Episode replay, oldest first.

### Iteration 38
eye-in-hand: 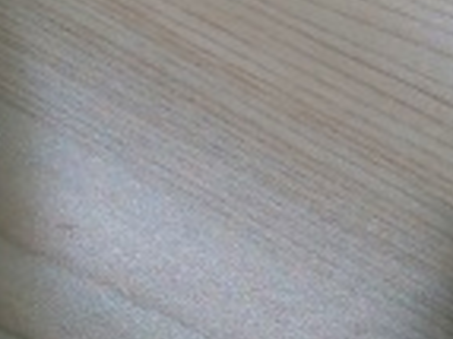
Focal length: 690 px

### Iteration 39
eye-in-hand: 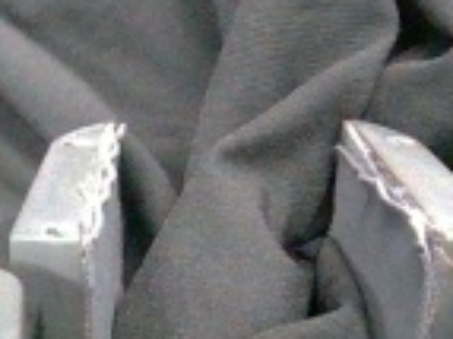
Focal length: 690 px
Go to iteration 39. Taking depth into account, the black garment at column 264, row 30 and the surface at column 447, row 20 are 2.9 centimetres apart.
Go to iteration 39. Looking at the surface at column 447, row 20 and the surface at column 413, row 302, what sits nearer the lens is the surface at column 413, row 302.

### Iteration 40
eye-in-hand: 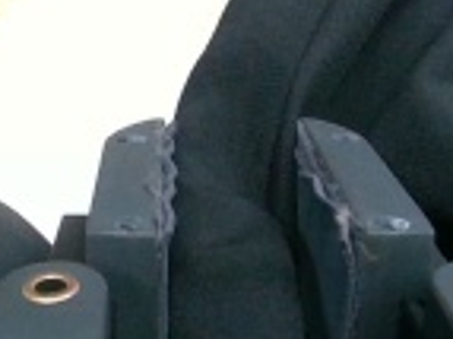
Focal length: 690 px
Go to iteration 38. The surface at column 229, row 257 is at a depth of 10.7 centimetres.
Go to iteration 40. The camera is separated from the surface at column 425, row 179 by 10.2 centimetres.
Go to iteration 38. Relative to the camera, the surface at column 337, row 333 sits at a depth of 10.3 centimetres.
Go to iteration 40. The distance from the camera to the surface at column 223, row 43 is 12.1 centimetres.
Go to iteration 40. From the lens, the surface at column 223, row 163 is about 10.5 centimetres away.
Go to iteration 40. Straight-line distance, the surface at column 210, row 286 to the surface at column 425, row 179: 3.6 centimetres.
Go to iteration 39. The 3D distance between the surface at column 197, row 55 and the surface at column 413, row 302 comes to 7.1 centimetres.
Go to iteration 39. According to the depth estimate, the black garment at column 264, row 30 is 10.5 centimetres from the camera.
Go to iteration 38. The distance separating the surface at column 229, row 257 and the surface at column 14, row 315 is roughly 3.3 centimetres.
